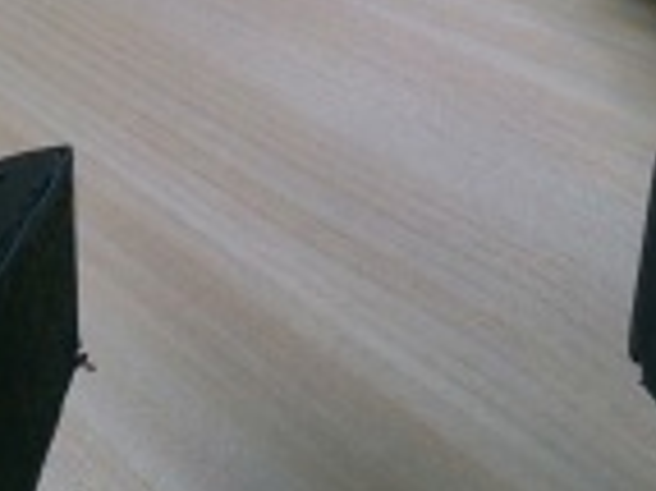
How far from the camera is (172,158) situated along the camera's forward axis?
0.160 meters

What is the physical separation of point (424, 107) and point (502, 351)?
0.042 m

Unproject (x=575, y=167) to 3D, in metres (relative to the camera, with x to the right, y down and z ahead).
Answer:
(0.035, -0.011, 0.143)

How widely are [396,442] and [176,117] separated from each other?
67 millimetres

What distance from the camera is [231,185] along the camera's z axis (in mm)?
155

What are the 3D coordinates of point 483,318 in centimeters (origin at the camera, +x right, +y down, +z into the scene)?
(2.0, 0.9, 13.4)

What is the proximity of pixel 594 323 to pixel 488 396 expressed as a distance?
0.054 feet

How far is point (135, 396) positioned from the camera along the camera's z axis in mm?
139

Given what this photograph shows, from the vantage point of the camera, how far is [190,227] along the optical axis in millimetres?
152

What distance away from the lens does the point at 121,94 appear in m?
0.170

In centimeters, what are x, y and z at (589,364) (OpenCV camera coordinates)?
(3.2, 1.4, 12.9)

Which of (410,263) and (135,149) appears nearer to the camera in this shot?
(410,263)

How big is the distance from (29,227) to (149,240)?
72 mm

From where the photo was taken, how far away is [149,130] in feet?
0.538

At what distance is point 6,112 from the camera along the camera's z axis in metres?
0.173

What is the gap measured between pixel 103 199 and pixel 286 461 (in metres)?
0.054

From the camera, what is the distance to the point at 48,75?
17.6 cm

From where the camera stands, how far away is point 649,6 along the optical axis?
155 millimetres

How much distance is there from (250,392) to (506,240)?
0.041 meters

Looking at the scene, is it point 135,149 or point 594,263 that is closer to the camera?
point 594,263
